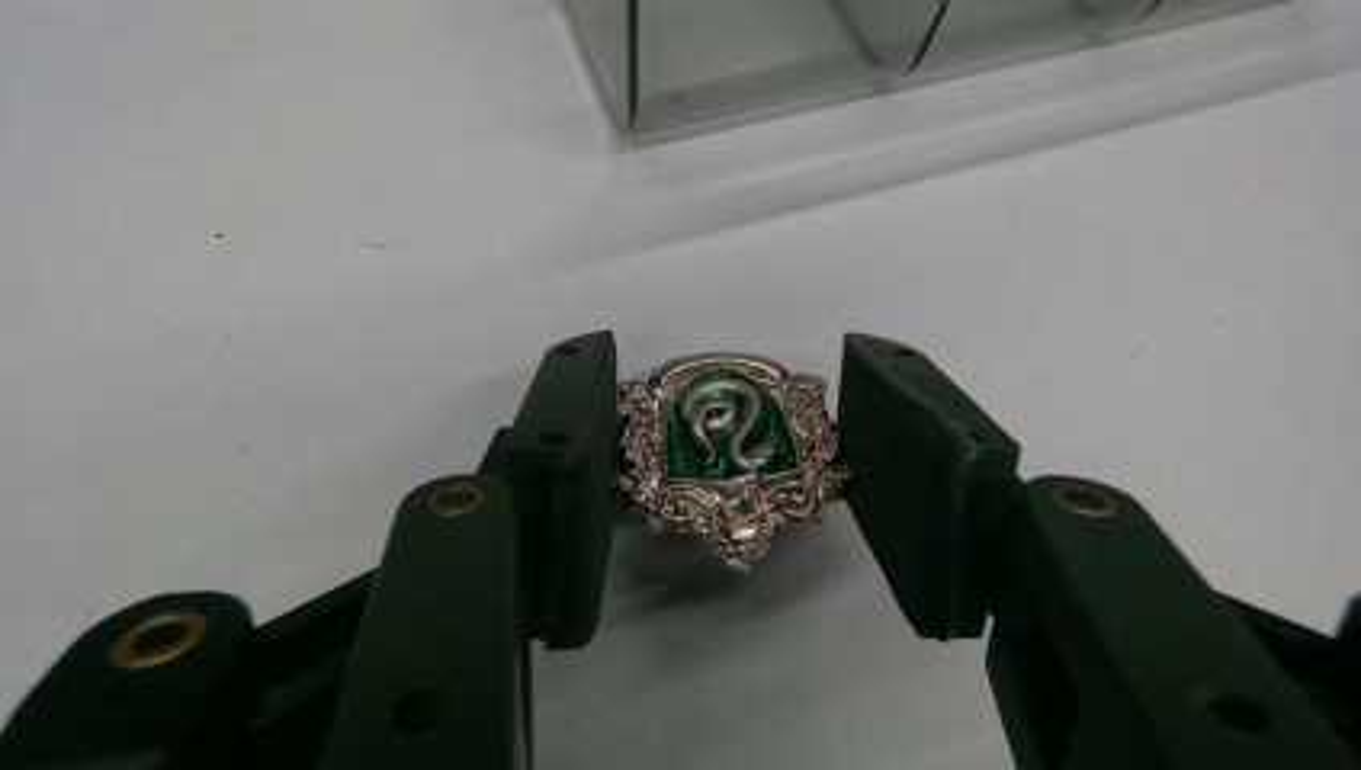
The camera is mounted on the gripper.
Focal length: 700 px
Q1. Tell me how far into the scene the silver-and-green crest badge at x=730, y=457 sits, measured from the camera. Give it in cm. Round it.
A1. 9 centimeters.

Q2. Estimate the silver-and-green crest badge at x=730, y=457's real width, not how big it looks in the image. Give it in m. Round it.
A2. 0.03 meters.

